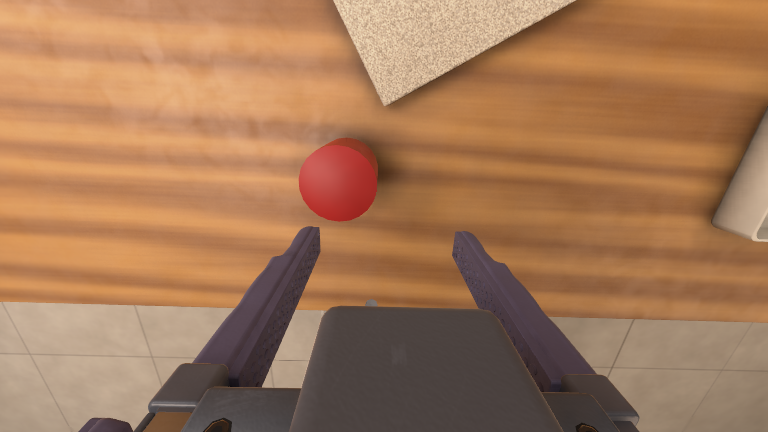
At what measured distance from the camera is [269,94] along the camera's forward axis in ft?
0.956

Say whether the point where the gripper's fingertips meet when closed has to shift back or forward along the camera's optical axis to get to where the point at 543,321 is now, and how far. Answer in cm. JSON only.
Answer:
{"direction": "back", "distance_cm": 7.5}

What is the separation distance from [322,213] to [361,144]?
0.085 m

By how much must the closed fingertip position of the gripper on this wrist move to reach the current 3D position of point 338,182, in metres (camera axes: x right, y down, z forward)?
(-0.042, -0.045, 0.071)

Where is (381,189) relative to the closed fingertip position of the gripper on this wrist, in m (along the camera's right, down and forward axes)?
(-0.005, -0.047, 0.162)

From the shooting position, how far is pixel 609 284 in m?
0.381

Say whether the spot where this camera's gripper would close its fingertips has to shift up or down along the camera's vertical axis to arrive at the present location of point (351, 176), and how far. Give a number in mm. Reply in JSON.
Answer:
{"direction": "up", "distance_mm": 50}

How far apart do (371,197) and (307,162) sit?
0.063m

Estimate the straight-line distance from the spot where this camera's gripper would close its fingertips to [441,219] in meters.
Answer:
0.190

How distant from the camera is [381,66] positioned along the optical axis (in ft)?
0.877

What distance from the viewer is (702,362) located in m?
1.454

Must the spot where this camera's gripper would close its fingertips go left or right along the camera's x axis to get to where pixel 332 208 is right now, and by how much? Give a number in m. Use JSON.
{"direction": "left", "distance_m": 0.048}

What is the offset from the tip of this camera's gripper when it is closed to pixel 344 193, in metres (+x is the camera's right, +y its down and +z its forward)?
(-0.037, -0.035, 0.075)

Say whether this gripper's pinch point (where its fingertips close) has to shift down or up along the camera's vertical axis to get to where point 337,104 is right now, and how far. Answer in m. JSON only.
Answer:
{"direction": "up", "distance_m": 0.135}

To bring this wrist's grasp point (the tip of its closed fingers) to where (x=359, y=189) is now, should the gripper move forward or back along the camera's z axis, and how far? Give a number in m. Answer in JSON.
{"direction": "forward", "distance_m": 0.074}

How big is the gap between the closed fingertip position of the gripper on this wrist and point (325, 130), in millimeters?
188

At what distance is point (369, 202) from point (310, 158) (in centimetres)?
6.4

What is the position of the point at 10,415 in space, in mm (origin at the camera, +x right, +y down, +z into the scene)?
(-2093, 1118, 1541)

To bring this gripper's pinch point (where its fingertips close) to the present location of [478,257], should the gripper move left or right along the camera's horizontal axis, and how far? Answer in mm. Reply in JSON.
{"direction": "right", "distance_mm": 45}

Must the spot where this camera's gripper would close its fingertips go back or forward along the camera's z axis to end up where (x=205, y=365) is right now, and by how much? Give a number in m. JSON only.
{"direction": "back", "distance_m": 0.099}
